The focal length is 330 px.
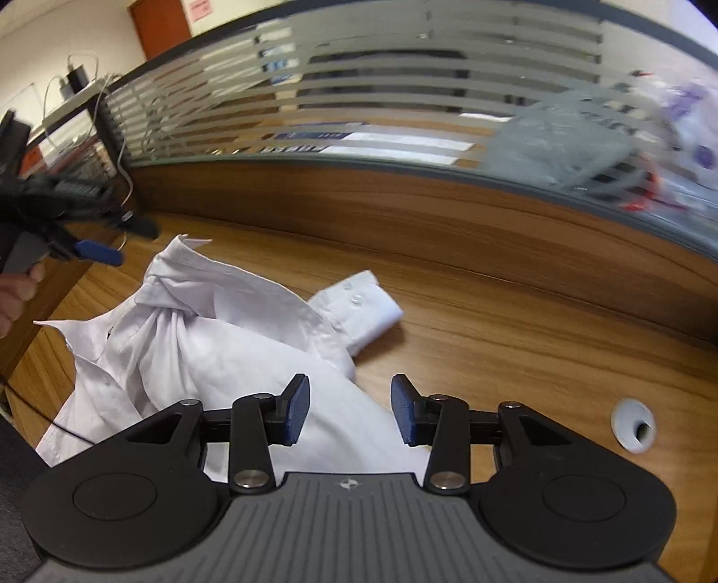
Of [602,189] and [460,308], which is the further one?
[460,308]

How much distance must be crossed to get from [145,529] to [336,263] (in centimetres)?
44.3

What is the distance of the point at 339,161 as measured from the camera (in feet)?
1.298

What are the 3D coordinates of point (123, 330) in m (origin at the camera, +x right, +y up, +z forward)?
(-0.319, -0.031, 0.400)

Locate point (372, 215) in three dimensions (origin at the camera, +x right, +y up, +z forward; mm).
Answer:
(34, 125, 438)

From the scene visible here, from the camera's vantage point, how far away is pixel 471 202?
0.351 m

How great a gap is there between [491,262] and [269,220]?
0.357 m

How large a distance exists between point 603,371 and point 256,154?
0.546 metres

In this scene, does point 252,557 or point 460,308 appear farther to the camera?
point 460,308

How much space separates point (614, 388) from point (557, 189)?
0.229m

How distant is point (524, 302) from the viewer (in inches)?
14.53

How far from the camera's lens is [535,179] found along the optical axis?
0.304 meters

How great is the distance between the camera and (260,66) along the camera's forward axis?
348mm

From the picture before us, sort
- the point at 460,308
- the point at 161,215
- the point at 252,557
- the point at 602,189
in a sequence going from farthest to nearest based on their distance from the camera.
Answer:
the point at 161,215
the point at 460,308
the point at 602,189
the point at 252,557

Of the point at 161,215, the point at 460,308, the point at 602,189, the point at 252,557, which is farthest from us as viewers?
the point at 161,215

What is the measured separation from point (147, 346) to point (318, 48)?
1.404 feet

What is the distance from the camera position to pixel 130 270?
568mm

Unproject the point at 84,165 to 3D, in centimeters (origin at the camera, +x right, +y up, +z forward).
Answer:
(-61.0, 33.2, 54.2)

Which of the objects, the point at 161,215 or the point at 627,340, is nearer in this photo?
the point at 627,340

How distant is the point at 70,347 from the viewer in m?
0.345

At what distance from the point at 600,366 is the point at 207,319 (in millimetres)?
465

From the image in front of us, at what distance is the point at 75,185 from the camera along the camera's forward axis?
202mm

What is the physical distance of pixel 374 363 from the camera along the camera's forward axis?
0.360m
